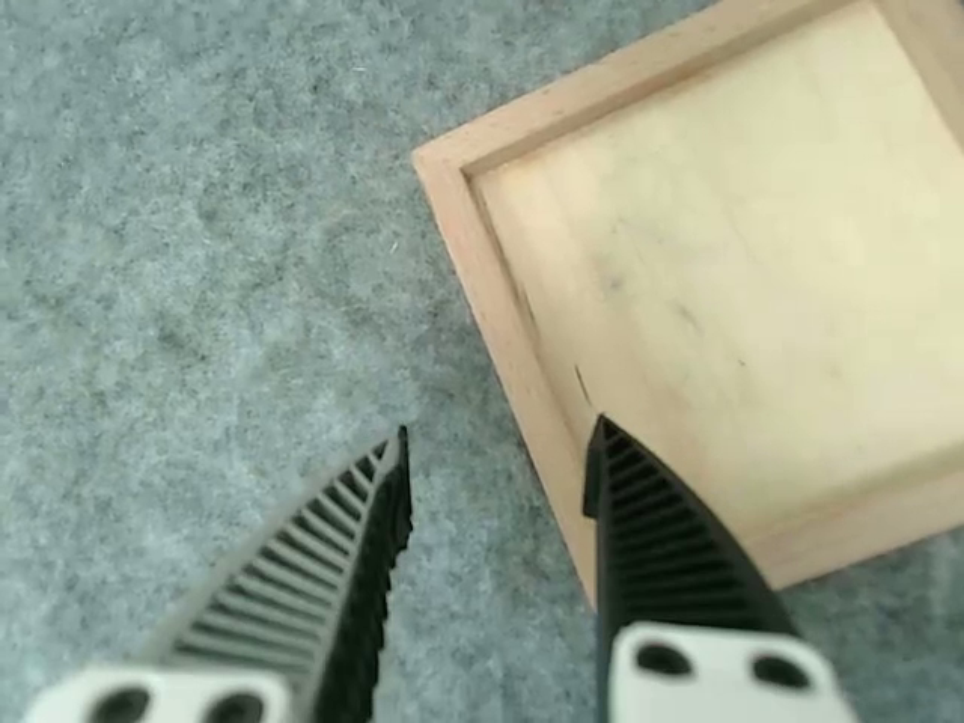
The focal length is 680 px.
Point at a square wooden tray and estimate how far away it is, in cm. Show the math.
Position in the image: (704, 234)
Edge pixels: (667, 29), (869, 555)
Span in pixels = sqrt((869 - 667)**2 + (555 - 29)**2) = 563 px
Real span ~ 12.4 cm
Depth = focal length * real span / span in pixels = 680 * 12.4 / 563 = 15.0 cm
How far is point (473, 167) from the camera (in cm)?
16.5
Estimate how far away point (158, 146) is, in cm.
19.2
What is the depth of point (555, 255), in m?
0.162
